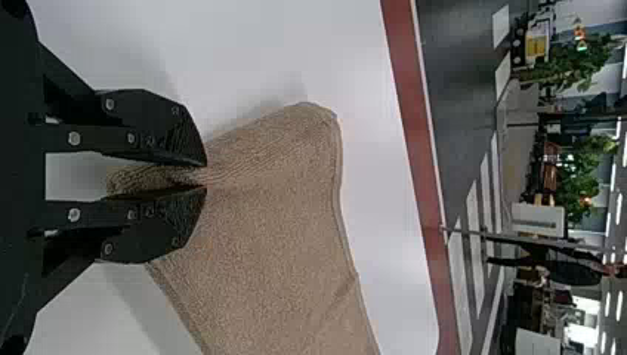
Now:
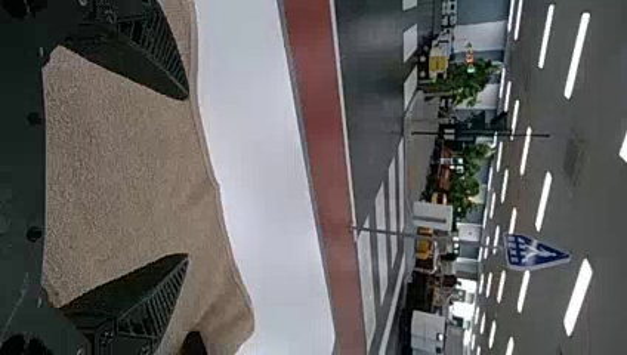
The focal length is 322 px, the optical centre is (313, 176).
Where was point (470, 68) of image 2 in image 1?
[581, 46]
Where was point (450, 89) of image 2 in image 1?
[554, 73]
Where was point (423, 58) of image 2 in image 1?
[517, 42]
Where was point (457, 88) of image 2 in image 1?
[564, 71]
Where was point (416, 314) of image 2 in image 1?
[520, 333]
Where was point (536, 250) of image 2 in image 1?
out of view
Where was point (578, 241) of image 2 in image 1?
out of view
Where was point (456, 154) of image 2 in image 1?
[564, 149]
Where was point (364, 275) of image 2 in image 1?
[457, 283]
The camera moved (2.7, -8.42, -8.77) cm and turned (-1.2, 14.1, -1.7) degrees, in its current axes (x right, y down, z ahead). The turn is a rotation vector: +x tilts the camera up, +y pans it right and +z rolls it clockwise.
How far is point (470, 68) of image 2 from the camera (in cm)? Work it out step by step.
Match in image 1: (581, 46)
Lens distortion: small
With the camera's turn undone = (581, 46) rotated by (1.2, -14.1, 1.7) degrees = (472, 64)
Parallax in y = 64 − 68 = -4 px, too small to triangulate
Depth ≈ 825.3 cm
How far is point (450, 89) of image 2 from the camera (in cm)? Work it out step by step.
Match in image 1: (554, 73)
Lens distortion: small
With the camera's turn undone = (554, 73) rotated by (1.2, -14.1, 1.7) degrees = (451, 85)
Parallax in y = 85 − 89 = -4 px, too small to triangulate
Depth ≈ 811.0 cm
